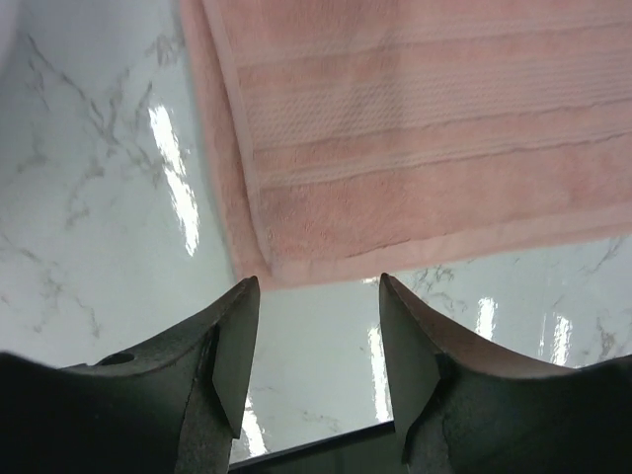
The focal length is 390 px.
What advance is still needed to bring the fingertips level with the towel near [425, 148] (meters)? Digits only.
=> 0.111
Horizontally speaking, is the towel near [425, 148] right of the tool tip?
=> yes
